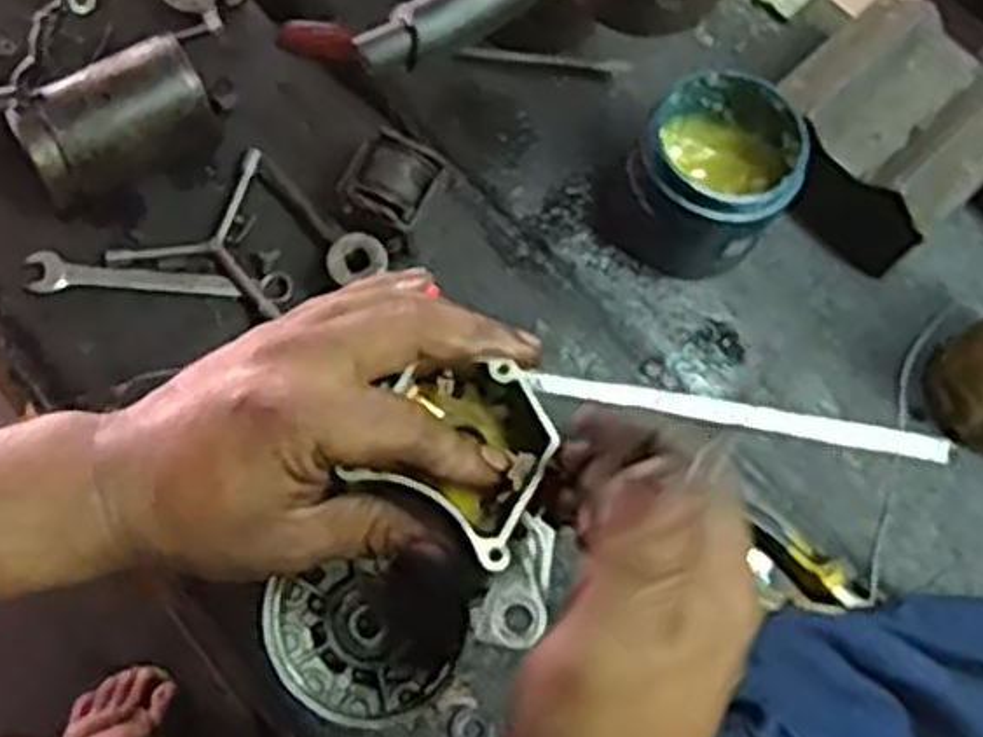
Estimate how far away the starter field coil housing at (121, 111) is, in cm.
75.1
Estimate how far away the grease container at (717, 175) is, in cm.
70.6
